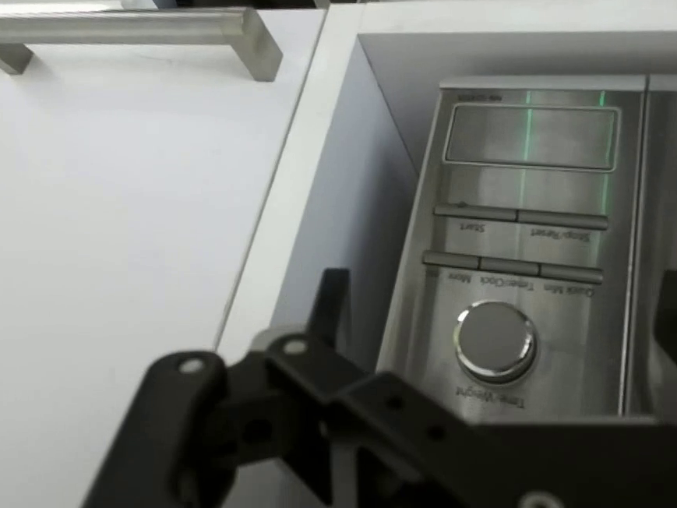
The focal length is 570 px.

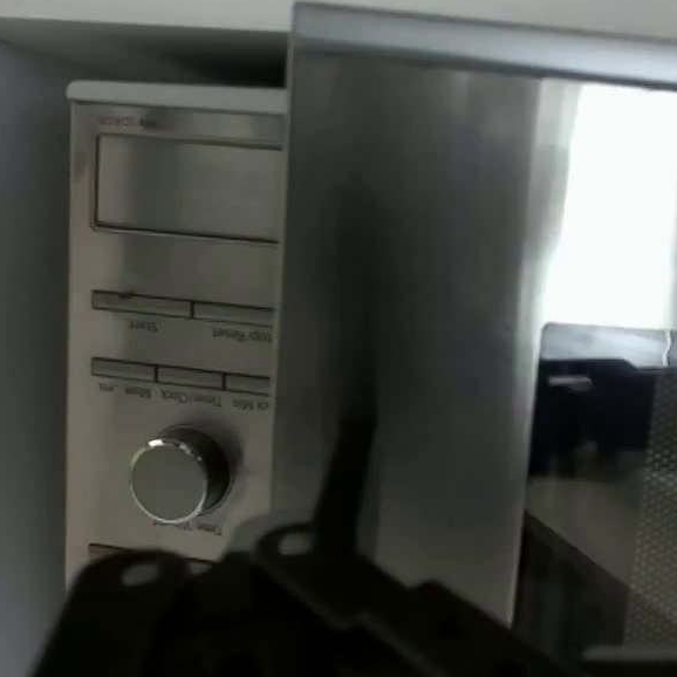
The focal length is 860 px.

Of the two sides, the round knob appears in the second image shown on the left.
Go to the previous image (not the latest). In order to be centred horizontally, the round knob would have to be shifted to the left.
